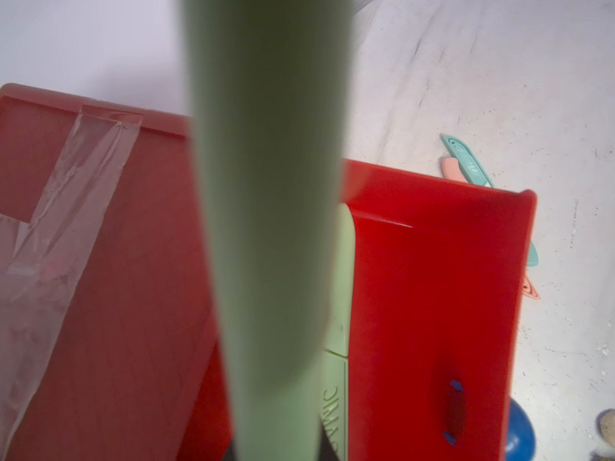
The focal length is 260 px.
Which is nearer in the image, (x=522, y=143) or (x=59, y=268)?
(x=59, y=268)

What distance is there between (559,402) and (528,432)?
22.2 centimetres

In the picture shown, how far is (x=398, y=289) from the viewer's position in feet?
0.565

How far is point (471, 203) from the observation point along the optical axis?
0.487 feet

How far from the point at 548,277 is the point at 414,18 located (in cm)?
37.8

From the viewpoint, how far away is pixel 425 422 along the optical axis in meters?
0.146

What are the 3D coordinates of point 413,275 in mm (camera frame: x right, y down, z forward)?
(66, 27, 173)

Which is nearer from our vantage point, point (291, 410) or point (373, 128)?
point (291, 410)

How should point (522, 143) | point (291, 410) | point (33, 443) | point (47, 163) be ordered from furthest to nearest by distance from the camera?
1. point (522, 143)
2. point (47, 163)
3. point (33, 443)
4. point (291, 410)

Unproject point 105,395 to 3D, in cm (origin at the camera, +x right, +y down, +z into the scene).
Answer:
(-8.6, 6.6, 10.2)

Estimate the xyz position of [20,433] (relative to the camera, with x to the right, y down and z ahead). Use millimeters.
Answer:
(-123, 82, 99)

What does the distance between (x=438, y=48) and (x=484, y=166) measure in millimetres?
182

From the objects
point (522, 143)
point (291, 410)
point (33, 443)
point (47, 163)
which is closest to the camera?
point (291, 410)

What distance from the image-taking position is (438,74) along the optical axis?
1.246ft

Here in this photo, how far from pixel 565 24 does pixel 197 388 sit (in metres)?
0.572

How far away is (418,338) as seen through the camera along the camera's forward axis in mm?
162

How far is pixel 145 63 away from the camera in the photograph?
302mm

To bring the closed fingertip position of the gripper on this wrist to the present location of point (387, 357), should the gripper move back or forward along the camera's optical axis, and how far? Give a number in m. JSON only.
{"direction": "forward", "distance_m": 0.068}

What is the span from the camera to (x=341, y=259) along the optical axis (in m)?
0.173

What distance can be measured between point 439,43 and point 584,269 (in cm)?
32.2

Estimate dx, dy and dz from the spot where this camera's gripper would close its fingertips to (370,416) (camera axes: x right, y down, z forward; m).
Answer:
(0.045, 0.053, 0.062)

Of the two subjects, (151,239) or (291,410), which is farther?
(151,239)

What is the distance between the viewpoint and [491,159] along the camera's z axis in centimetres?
34.2

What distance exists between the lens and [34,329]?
109 millimetres

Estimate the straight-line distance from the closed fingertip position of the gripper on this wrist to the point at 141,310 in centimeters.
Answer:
6.8

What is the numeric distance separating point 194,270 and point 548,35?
526 mm

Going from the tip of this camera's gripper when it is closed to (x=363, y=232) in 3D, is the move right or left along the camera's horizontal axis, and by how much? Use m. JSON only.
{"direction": "right", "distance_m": 0.047}
